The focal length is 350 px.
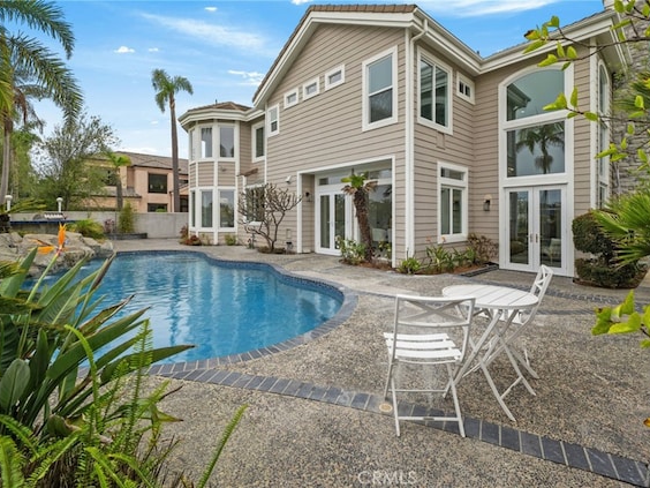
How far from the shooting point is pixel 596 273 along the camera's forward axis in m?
7.32

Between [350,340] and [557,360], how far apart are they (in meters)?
2.25

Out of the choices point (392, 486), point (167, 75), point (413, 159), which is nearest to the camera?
point (392, 486)

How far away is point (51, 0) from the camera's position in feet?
28.7

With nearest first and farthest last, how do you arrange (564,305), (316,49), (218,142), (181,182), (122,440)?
(122,440) → (564,305) → (316,49) → (218,142) → (181,182)

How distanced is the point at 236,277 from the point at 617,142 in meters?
12.8

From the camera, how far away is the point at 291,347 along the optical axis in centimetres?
416

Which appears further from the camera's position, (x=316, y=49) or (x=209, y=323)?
(x=316, y=49)

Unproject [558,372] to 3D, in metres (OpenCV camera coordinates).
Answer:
(2.31, 1.27, 3.45)

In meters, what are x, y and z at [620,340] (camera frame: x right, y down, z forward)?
(3.66, 1.20, 4.29)

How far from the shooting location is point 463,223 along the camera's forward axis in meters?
10.5

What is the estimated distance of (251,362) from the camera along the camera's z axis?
373 centimetres

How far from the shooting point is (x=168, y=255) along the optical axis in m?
15.1

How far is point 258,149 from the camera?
661 inches

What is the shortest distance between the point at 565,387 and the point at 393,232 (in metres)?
6.40

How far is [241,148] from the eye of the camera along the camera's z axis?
17.2 metres

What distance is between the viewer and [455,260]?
9475 millimetres

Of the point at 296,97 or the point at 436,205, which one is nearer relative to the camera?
the point at 436,205

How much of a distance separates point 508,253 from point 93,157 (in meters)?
24.0

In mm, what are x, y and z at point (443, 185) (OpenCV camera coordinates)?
(3283, -1632, 9746)

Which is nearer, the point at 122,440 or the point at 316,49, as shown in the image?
the point at 122,440

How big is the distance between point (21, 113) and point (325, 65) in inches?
657

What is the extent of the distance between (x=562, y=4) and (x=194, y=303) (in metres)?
8.33
